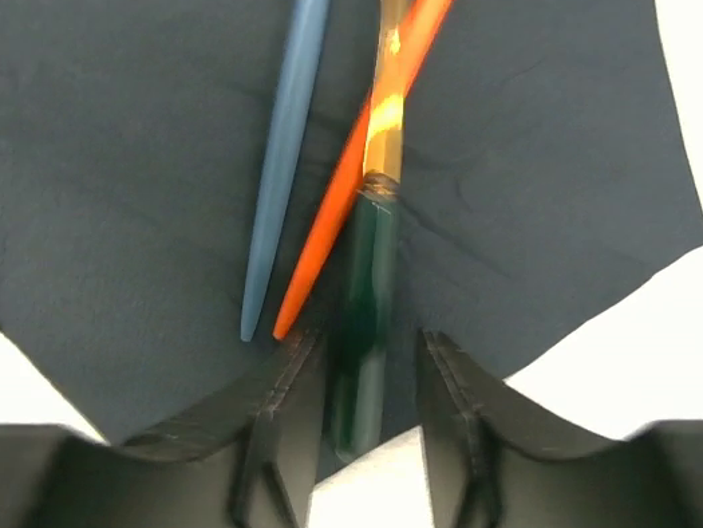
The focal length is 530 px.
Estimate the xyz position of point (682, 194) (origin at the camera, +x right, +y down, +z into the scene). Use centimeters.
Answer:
(11.2, -2.3, 17.4)

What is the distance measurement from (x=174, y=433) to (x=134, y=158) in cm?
8.0

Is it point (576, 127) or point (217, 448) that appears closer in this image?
point (217, 448)

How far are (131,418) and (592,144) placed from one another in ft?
0.523

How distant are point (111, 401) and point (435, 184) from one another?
110 mm

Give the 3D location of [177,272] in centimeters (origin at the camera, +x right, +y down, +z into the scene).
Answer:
(-4.6, 0.2, 14.2)

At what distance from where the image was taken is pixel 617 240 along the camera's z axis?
0.570 ft

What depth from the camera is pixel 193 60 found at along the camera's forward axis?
127 mm

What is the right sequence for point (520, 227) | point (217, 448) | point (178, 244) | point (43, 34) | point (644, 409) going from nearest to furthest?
point (217, 448) < point (43, 34) < point (178, 244) < point (520, 227) < point (644, 409)

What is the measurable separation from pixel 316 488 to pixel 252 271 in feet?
0.270

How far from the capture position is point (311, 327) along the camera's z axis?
0.149m

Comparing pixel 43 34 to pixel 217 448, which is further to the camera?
pixel 43 34

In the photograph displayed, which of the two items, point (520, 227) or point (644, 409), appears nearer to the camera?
point (520, 227)

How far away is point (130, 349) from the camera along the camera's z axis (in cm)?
14.5

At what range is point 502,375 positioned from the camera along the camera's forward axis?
180 millimetres

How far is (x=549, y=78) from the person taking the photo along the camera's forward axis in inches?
5.87

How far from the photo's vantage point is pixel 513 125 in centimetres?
15.1

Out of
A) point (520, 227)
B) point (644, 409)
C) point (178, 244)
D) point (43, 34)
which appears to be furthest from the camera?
point (644, 409)

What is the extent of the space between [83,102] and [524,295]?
136mm

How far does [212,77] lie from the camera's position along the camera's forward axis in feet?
0.422

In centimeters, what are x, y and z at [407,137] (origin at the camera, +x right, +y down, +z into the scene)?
(1.5, -3.5, 14.5)

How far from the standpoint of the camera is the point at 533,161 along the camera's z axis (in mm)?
156

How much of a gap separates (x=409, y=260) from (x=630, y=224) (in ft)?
0.259
